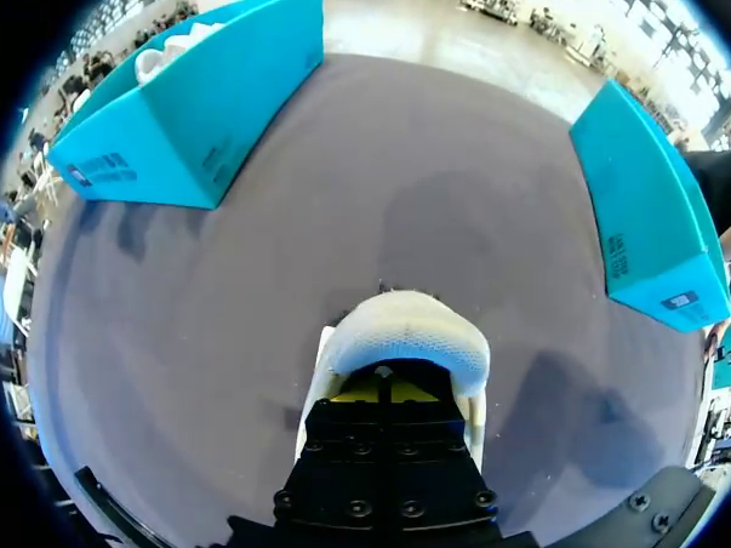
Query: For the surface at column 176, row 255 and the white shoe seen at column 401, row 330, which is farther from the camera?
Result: The surface at column 176, row 255 lies farther out.
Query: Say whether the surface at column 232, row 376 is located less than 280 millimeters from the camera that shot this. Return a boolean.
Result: true
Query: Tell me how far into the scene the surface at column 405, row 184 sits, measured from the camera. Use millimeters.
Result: 212 millimeters, roughly.
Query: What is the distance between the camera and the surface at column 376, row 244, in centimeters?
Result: I'd say 19 centimeters.
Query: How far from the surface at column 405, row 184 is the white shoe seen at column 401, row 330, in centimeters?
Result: My estimate is 17 centimeters.
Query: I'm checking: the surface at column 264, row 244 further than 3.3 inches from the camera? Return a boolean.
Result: true
